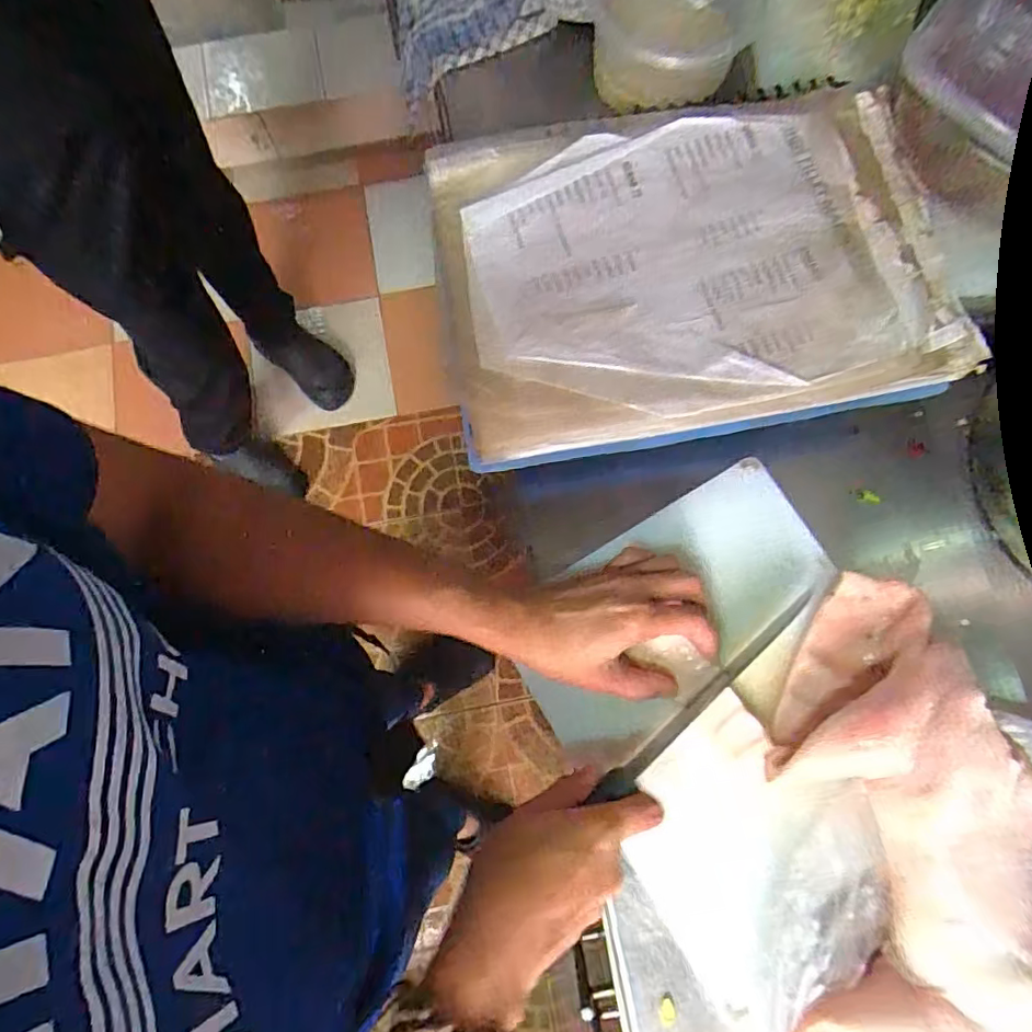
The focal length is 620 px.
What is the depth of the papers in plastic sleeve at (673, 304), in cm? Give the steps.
Edges: (443, 315), (934, 238)
Actual size ≈ 32.6 cm
Apparent size = √((934 - 443)² + (315 - 238)²) = 497 px
Depth = focal length · actual size / apparent size = 620 · 32.6 / 497 = 40.7 cm
